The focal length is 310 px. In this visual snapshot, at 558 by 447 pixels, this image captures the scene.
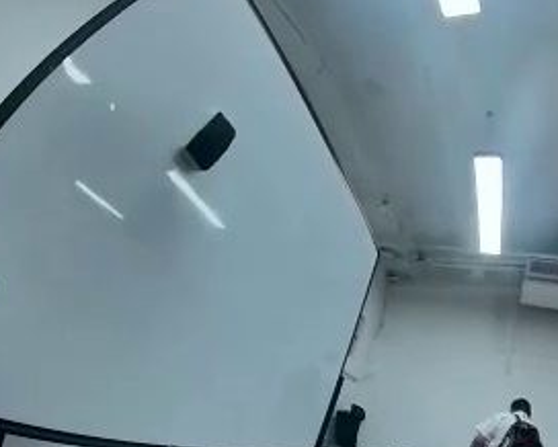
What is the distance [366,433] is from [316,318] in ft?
10.80

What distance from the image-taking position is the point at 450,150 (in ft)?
8.66

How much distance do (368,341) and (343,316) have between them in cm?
302.3

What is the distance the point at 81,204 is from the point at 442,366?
157.43 inches

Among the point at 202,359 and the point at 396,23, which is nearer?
the point at 202,359

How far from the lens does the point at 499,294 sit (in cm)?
337.3

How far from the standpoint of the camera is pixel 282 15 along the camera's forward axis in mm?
2032

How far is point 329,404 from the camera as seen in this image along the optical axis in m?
1.04

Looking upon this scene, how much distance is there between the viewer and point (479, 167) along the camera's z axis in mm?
2000

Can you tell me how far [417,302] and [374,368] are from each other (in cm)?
109.4

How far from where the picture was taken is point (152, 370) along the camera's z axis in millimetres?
490

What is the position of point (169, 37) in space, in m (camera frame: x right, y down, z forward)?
(-0.192, -0.330, 0.524)

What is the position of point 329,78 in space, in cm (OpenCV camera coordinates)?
(36.9, -114.1, 240.5)

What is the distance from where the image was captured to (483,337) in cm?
316.0

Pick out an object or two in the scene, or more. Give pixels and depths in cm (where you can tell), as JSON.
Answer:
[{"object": "person", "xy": [520, 437]}, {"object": "whiteboard", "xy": [120, 275], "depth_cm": 46.0}]

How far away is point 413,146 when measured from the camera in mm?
2800

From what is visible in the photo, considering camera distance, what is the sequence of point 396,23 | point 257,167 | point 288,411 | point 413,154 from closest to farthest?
point 257,167, point 288,411, point 396,23, point 413,154

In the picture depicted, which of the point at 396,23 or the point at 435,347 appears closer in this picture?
the point at 396,23
